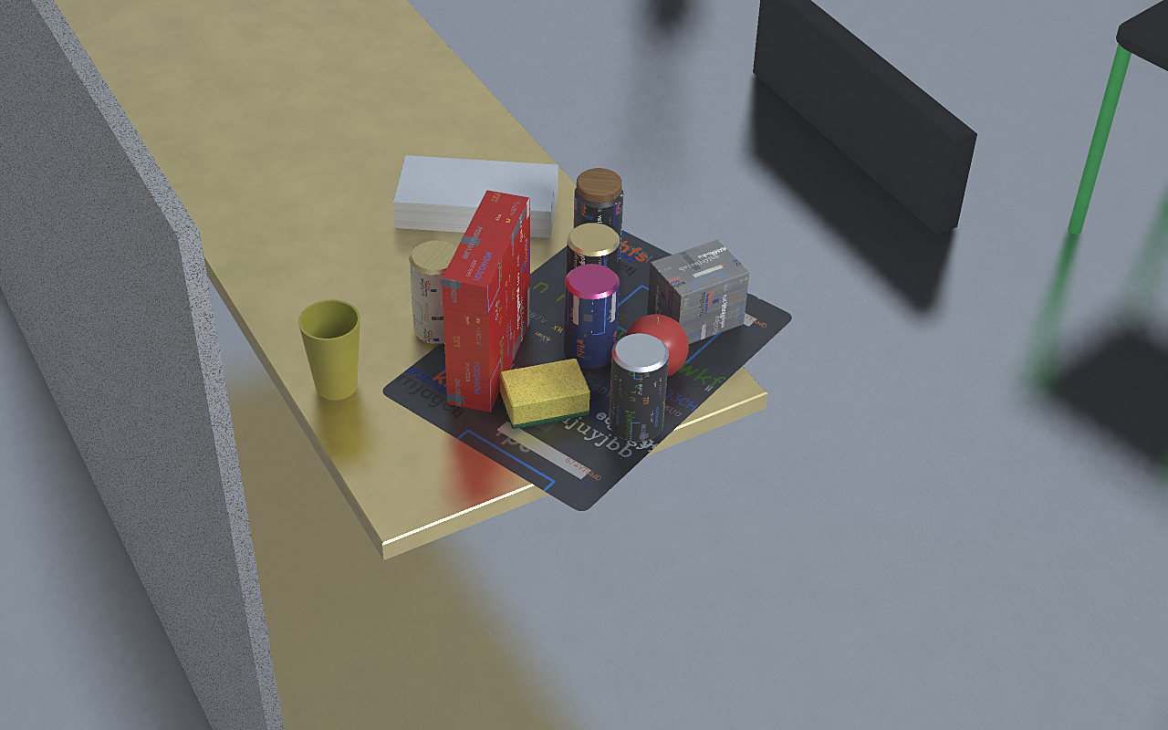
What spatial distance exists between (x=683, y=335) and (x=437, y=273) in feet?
1.015

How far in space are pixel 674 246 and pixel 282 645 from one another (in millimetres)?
1179

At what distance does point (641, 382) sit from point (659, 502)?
90.1 centimetres

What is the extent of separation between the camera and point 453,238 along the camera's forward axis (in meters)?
2.300

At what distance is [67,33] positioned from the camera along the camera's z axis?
1.719 m

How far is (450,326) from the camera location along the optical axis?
1.973 m

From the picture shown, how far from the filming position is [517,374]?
6.710 feet

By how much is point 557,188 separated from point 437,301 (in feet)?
1.228

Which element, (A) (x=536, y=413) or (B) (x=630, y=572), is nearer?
(A) (x=536, y=413)

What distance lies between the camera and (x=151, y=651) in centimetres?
257.6

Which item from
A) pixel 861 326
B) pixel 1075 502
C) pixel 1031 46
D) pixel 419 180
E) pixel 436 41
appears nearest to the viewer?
pixel 419 180

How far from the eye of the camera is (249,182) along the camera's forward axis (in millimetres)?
2384

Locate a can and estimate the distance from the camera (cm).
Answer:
(638, 387), 195.5 cm

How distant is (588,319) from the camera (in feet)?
6.738

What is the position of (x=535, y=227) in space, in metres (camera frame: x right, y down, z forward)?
(-0.066, -0.186, 2.293)

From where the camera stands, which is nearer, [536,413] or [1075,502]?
[536,413]

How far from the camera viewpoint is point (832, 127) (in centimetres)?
356.9

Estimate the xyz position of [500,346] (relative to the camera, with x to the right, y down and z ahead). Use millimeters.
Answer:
(-101, -23, 2037)
